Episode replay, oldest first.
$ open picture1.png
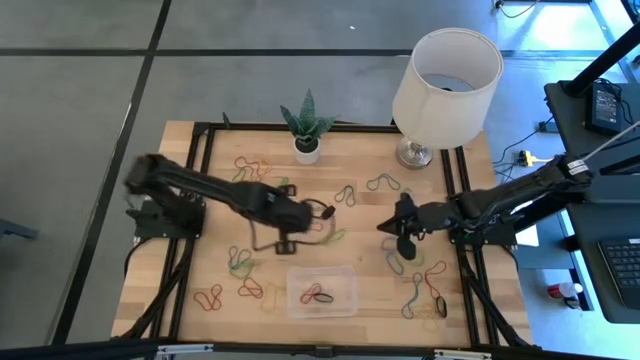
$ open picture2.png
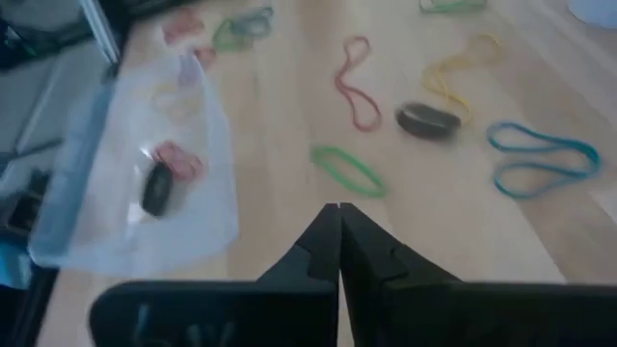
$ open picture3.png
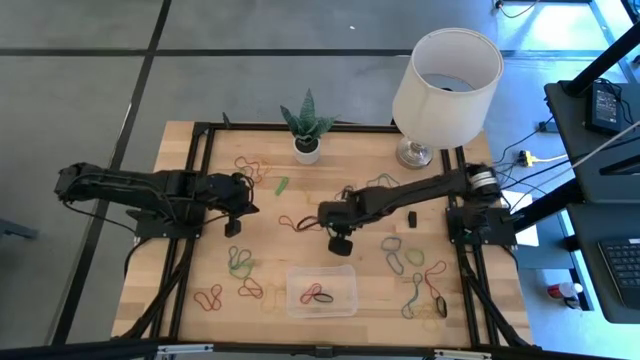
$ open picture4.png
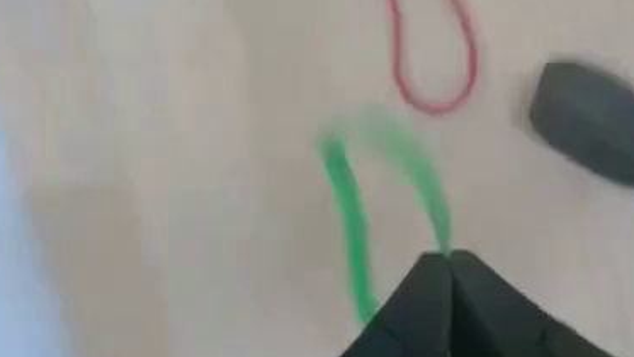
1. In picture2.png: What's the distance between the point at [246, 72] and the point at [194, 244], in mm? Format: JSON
{"answer_mm": 235}
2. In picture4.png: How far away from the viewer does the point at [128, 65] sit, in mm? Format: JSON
{"answer_mm": 193}
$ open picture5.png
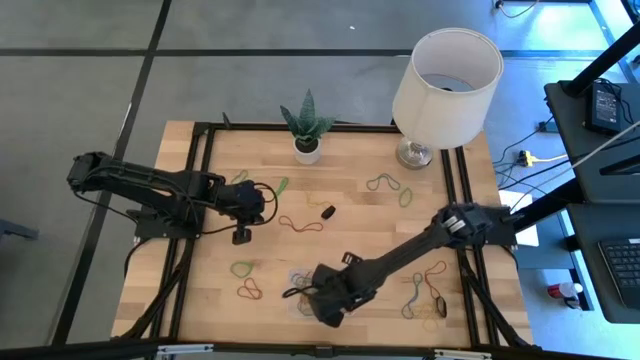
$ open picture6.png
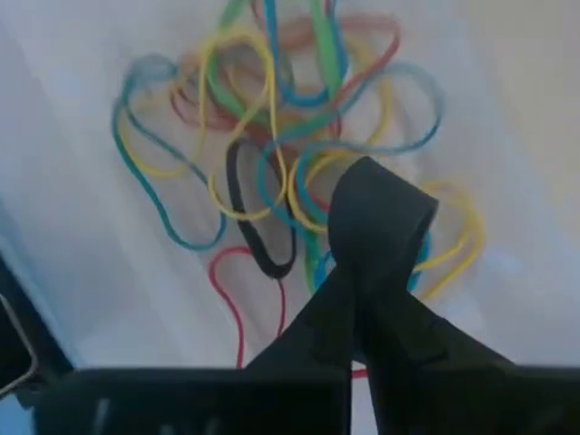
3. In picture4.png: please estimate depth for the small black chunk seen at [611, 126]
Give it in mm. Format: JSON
{"answer_mm": 157}
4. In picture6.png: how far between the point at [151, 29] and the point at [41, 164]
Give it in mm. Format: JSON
{"answer_mm": 80}
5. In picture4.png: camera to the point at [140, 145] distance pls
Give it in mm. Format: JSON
{"answer_mm": 193}
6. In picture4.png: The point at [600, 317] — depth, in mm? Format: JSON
{"answer_mm": 174}
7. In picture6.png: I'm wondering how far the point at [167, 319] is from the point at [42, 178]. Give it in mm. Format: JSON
{"answer_mm": 88}
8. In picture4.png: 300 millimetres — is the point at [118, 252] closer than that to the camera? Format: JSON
{"answer": true}
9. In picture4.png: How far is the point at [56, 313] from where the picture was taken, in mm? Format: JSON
{"answer_mm": 197}
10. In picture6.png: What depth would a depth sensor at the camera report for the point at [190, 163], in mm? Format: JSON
{"answer_mm": 177}
